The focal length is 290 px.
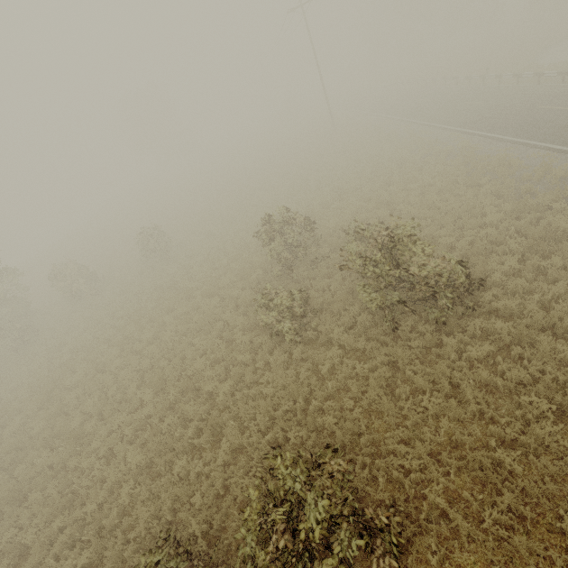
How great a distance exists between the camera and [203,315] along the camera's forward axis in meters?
14.5

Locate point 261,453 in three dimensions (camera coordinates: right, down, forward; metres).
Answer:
(-0.64, 4.69, 8.03)

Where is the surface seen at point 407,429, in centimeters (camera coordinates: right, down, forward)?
(321, 377, 750)

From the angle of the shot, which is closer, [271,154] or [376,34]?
[271,154]

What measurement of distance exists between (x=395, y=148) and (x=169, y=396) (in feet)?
75.5

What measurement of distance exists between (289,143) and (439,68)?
23296 mm

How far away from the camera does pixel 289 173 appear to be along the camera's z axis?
28.4 m

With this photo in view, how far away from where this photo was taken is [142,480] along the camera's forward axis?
9020 mm

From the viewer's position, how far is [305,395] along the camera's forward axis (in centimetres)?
924

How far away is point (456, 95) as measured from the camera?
26.8 meters

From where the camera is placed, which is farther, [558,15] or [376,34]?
[376,34]

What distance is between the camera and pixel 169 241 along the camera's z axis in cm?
2232

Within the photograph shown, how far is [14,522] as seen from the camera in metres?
9.58

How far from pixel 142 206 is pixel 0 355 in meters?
29.5

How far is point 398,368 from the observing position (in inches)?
350

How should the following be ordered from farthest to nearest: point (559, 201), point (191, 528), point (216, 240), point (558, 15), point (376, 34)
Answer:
point (376, 34), point (558, 15), point (216, 240), point (559, 201), point (191, 528)

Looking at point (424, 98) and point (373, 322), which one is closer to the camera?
point (373, 322)

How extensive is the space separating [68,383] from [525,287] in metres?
19.6

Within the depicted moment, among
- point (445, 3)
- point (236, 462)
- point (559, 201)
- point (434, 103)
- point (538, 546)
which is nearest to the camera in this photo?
point (538, 546)

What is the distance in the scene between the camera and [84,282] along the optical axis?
21.3 m
